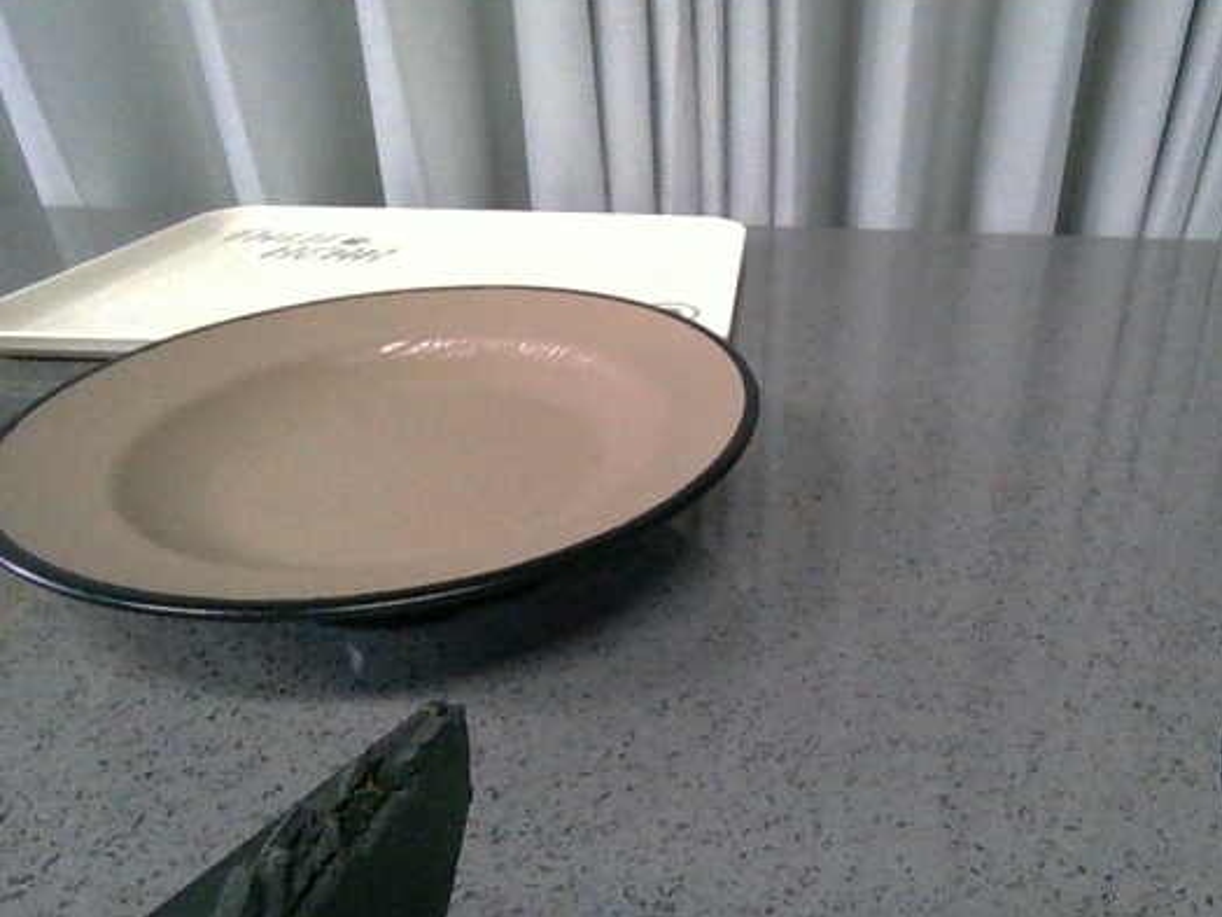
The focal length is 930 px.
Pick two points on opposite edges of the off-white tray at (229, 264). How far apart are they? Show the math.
Actual size ≈ 40.0 cm
Edge pixels: (34, 286), (740, 265)
Size in pixels = √((740 − 34)² + (286 − 265)²) = 706 px
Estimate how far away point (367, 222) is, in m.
0.687
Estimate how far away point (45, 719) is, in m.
0.236
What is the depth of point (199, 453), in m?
0.300
